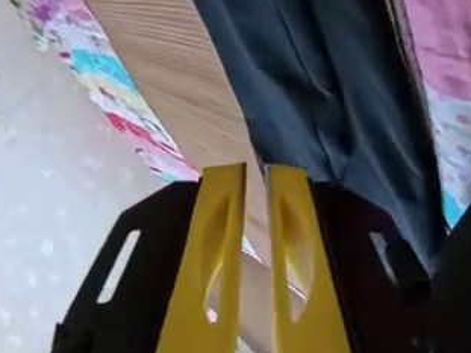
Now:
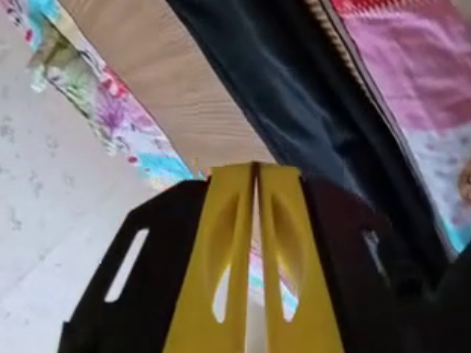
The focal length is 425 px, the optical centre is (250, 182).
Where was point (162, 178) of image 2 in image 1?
[96, 78]
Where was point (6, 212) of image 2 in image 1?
out of view
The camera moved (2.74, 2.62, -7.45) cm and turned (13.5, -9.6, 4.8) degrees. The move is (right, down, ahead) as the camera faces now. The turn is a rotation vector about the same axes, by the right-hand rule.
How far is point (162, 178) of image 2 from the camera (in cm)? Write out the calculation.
In image 1: (96, 78)
Lens distortion: too large to triangulate
Depth ~ 124.2 cm
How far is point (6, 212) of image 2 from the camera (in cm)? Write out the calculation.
In image 1: out of view, so can't triangulate
Depth ~ 127.1 cm
